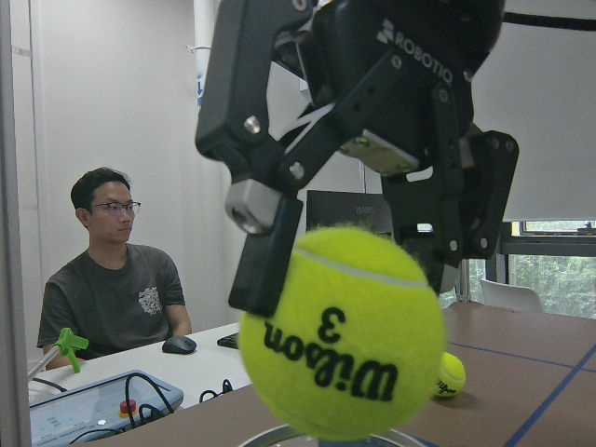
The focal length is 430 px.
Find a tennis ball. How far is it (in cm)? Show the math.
Pixel: (342, 363)
Endpoints: (287, 423), (410, 256)
Apparent size = sqrt((410 - 287)^2 + (423 - 256)^2) = 207 px
Physical size ≈ 6.6 cm
Depth = focal length * physical size / apparent size = 430 * 6.6 / 207 = 13.7 cm
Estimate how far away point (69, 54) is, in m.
2.362
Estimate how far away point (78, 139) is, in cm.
239.0
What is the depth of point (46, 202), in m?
2.259
